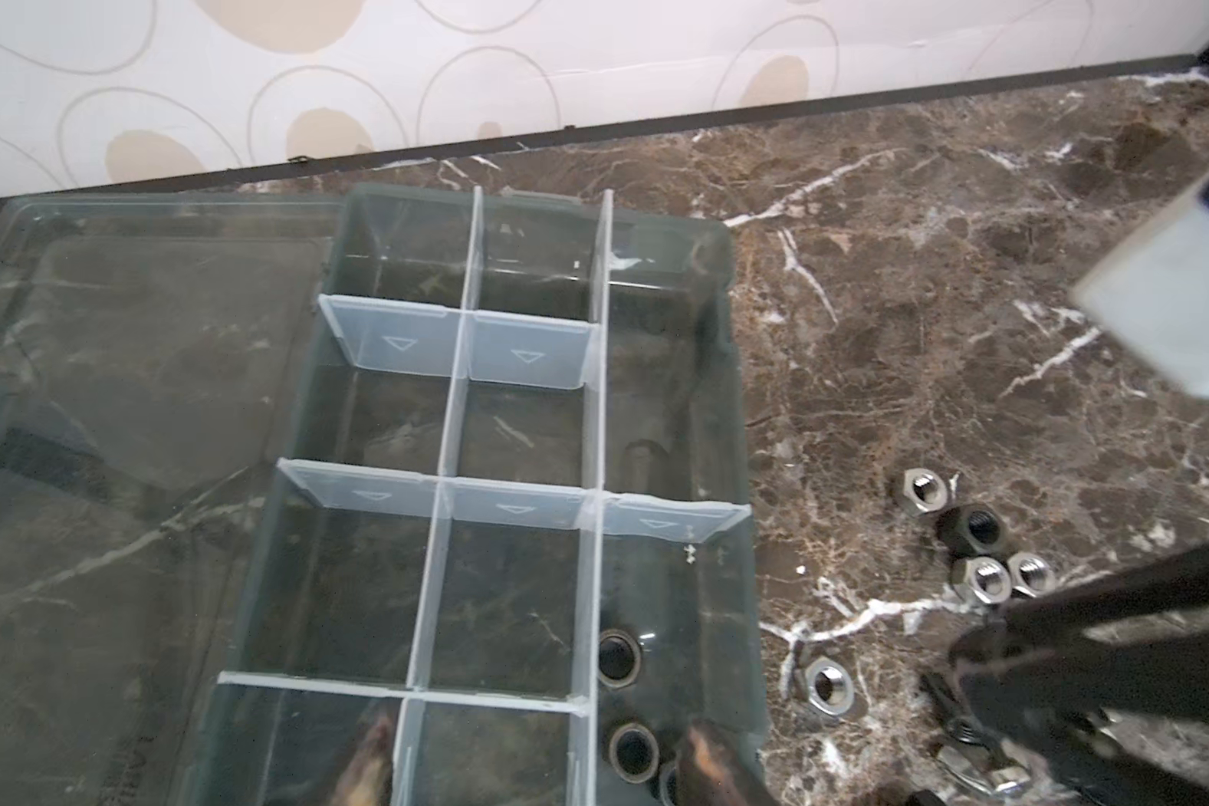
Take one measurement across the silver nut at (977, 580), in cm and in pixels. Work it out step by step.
Actual size ≈ 2.8 cm
Endpoints: (950, 580), (1010, 580)
Size in pixels = 1010 − 950 = 60 px
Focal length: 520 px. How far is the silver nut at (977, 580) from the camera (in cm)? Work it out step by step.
Distance = focal length × actual size / size in pixels = 520 × 2.8 / 60 = 24.3 cm
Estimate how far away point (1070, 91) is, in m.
0.40
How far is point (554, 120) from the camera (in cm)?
37.9
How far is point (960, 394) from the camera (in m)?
0.30
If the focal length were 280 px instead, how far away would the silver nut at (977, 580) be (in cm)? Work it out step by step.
Distance = focal length × actual size / size in pixels = 280 × 2.8 / 60 = 13.1 cm
